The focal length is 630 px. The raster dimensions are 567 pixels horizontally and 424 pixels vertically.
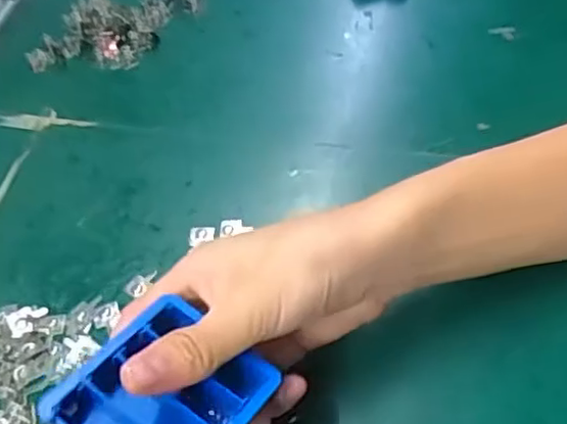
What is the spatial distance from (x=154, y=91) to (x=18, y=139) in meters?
0.097

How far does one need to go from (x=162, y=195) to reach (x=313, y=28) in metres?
0.176

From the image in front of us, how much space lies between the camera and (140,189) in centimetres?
41.7

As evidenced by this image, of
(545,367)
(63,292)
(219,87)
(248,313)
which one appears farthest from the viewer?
(219,87)

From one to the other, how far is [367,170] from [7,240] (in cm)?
22.6

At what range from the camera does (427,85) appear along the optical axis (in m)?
0.440

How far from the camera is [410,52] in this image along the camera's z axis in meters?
0.456

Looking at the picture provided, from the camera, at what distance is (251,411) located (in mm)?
258

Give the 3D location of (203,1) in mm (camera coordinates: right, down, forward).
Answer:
(-62, -167, 514)

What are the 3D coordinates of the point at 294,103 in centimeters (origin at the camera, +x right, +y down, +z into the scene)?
(0.8, -7.4, 43.8)

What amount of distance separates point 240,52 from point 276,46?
26 mm

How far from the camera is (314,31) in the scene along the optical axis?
1.567 feet

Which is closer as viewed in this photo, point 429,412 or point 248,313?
point 248,313

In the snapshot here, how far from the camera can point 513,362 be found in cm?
30.7

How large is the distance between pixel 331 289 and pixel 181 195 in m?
0.169

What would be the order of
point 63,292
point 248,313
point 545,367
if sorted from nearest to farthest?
point 248,313 → point 545,367 → point 63,292

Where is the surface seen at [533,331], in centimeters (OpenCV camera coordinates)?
(12.8, 6.1, 31.2)

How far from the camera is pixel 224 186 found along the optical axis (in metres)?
0.407

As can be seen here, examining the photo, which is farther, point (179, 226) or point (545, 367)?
point (179, 226)

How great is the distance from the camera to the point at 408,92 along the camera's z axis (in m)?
0.437

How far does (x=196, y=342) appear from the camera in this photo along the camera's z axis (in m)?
0.255

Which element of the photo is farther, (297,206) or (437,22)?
(437,22)

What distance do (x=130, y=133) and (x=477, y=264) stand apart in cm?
26.1
